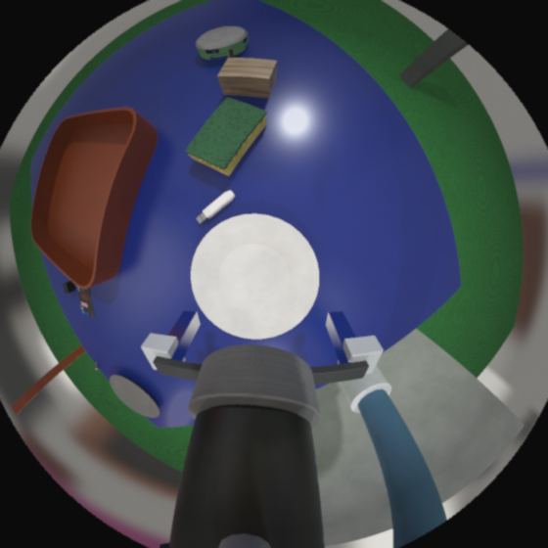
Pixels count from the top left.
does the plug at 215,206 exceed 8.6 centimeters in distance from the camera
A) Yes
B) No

A)

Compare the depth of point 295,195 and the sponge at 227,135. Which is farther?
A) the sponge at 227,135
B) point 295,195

B)

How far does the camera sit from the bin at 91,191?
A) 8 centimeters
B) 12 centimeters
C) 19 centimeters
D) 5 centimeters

C)

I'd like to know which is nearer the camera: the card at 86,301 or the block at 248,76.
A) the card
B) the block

B)

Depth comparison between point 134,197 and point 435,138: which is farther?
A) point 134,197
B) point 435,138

B)

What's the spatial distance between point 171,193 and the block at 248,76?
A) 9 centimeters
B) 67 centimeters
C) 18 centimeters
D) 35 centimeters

C)

